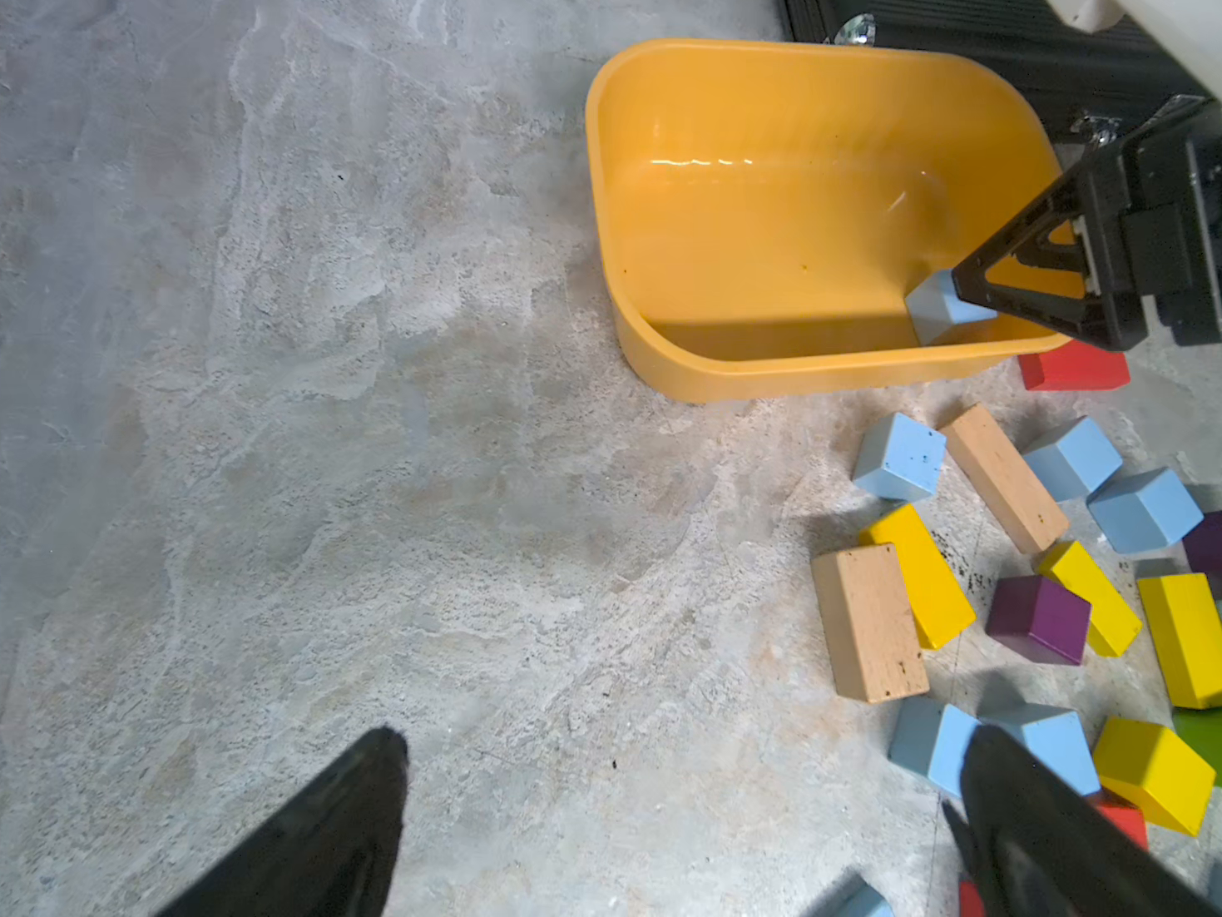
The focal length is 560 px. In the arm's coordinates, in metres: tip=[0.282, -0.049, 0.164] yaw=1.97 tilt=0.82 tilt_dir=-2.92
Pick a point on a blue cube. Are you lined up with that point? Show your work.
Blue cube: at (1145, 509)
Going straight down, the gripper lands at: (616, 678)
Gap right in the image ~ 0.266 m
Gap up in the image ~ 0.072 m
Image right, in the arm's axes = (cos(yaw), sin(yaw)) = (cos(1.97), sin(1.97)) = (-0.389, 0.921)
Image up, in the arm's axes = (-sin(yaw), cos(yaw)) = (-0.921, -0.389)
Move = gap right * image right + gap up * image up = 0.266 * (-0.389, 0.921) + 0.072 * (-0.921, -0.389) = (-0.170, 0.217) m
Goal = tip + move = (0.282, -0.049) + (-0.170, 0.217) = (0.112, 0.168) m
Distance to move = sqrt((-0.170)**2 + 0.217**2) = 0.276 m
Lined up (within 0.02 m)? 0.276 >= 0.02, so no
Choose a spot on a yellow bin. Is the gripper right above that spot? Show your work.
Yellow bin: at (801, 173)
Going straight down, the gripper lands at: (616, 678)
Gap right in the image ~ 0.101 m
Gap up in the image ~ 0.261 m
Image right, in the arm's axes = (cos(yaw), sin(yaw)) = (cos(1.97), sin(1.97)) = (-0.389, 0.921)
Image up, in the arm's axes = (-sin(yaw), cos(yaw)) = (-0.921, -0.389)
Move = gap right * image right + gap up * image up = 0.101 * (-0.389, 0.921) + 0.261 * (-0.921, -0.389) = (-0.280, -0.009) m
Goal = tip + move = (0.282, -0.049) + (-0.280, -0.009) = (0.002, -0.058) m
Distance to move = sqrt((-0.280)**2 + (-0.009)**2) = 0.280 m
Lined up (within 0.02 m)? 0.280 >= 0.02, so no
